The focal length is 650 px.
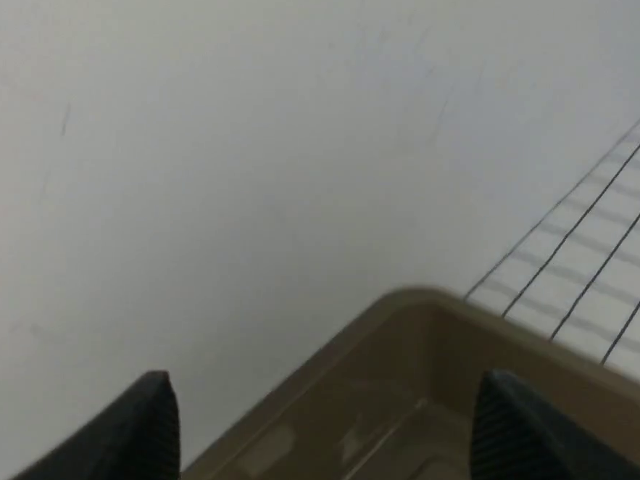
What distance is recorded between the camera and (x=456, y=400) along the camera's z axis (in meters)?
0.449

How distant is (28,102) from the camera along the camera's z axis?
0.626 feet

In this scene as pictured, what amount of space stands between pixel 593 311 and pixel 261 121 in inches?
13.59

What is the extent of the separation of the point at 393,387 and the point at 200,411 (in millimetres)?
158

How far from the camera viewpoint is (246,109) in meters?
0.258

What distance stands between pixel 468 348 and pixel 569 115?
0.734ft

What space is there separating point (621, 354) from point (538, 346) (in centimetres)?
11.4

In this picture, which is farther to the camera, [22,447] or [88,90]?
[22,447]

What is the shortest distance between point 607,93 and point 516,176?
0.472 ft

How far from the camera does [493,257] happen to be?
0.534 m

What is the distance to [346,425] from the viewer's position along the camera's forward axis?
16.49 inches

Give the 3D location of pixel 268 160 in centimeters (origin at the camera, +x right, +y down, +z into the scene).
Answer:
(-2.2, -3.4, 28.3)

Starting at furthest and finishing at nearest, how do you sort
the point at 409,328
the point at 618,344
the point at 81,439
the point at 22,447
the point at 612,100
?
the point at 612,100
the point at 618,344
the point at 409,328
the point at 22,447
the point at 81,439

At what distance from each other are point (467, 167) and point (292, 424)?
0.669 feet

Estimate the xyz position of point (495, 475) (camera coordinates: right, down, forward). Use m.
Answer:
(0.028, 0.038, 0.106)

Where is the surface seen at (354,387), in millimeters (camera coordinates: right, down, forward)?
(22, 93, 408)

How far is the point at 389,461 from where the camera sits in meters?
0.423

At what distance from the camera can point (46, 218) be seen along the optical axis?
0.212 meters

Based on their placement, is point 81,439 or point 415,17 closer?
point 81,439

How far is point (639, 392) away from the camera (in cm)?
36.1

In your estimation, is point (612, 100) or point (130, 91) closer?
point (130, 91)

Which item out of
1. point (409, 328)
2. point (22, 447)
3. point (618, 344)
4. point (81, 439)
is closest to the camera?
point (81, 439)

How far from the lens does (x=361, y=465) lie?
1.390ft
